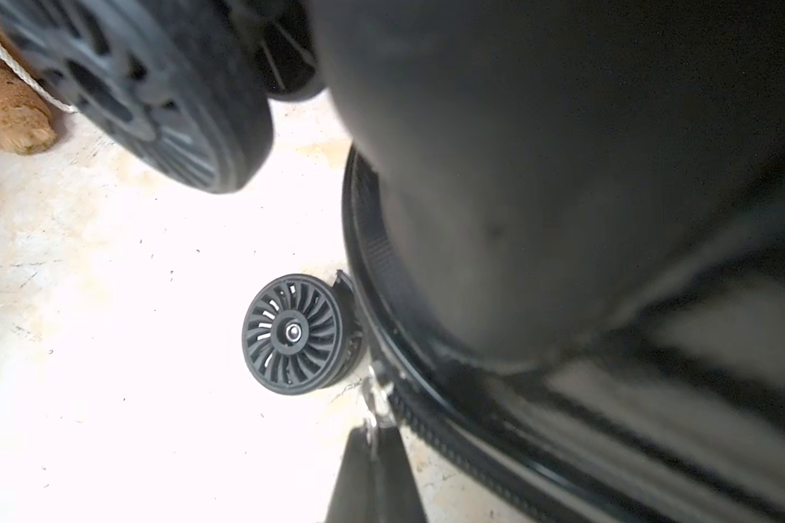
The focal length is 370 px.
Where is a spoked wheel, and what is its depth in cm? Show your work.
Pixel: (303, 337)
Opposite edges: (287, 275), (313, 389)
Apparent size = √((313 − 287)² + (389 − 275)²) = 117 px
Physical size ≈ 5.7 cm
Depth = focal length × physical size / apparent size = 370 × 5.7 / 117 = 18.0 cm
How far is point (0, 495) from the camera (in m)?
0.192
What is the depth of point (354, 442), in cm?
9.0
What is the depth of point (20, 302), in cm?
24.2
